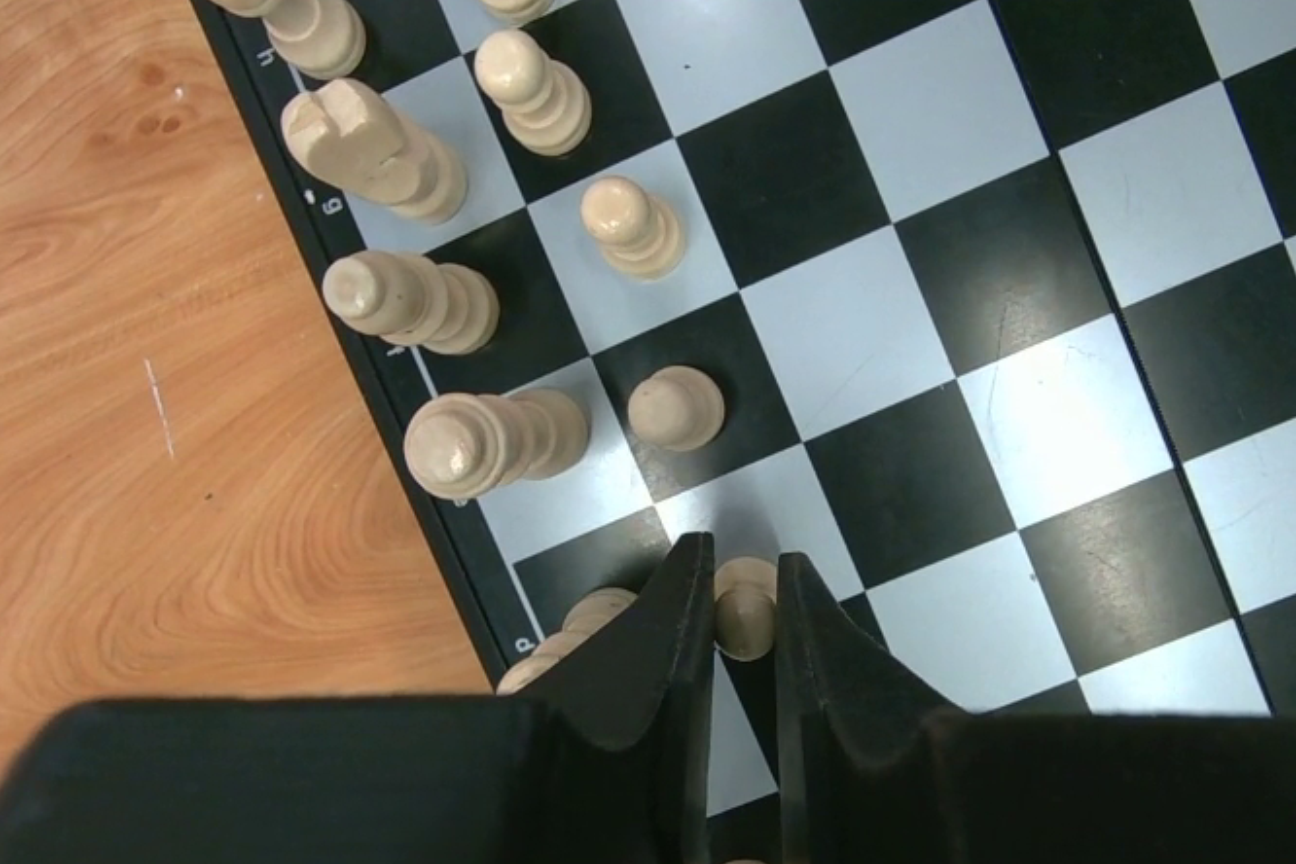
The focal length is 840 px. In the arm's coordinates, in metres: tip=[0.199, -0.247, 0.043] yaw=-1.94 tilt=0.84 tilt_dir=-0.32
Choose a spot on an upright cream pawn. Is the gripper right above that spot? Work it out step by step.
Upright cream pawn: at (748, 594)
Going straight down, the gripper lands at: (751, 554)
Gap right in the image ≈ 0.001 m
Gap up in the image ≈ -0.004 m
Image right, in the arm's axes = (cos(yaw), sin(yaw)) = (cos(-1.94), sin(-1.94)) = (-0.361, -0.933)
Image up, in the arm's axes = (-sin(yaw), cos(yaw)) = (0.933, -0.361)
Move = gap right × image right + gap up × image up = 0.001 × (-0.361, -0.933) + (-0.004) × (0.933, -0.361) = (-0.004, 0.001) m
Goal = tip + move = (0.199, -0.247) + (-0.004, 0.001) = (0.195, -0.246) m
Length of the move = √((-0.004)² + 0.001²) = 0.004 m
Lined up (within 0.02 m)? 0.004 < 0.02, so yes
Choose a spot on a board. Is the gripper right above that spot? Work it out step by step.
Board: at (1079, 376)
Going straight down, the gripper lands at: (751, 554)
Gap right in the image ≈ 0.061 m
Gap up in the image ≈ 0.036 m
Image right, in the arm's axes = (cos(yaw), sin(yaw)) = (cos(-1.94), sin(-1.94)) = (-0.361, -0.933)
Image up, in the arm's axes = (-sin(yaw), cos(yaw)) = (0.933, -0.361)
Move = gap right × image right + gap up × image up = 0.061 × (-0.361, -0.933) + 0.036 × (0.933, -0.361) = (0.012, -0.070) m
Goal = tip + move = (0.199, -0.247) + (0.012, -0.070) = (0.211, -0.317) m
Length of the move = √(0.012² + (-0.070)²) = 0.071 m
Lined up (within 0.02 m)? 0.071 ≥ 0.02, so no
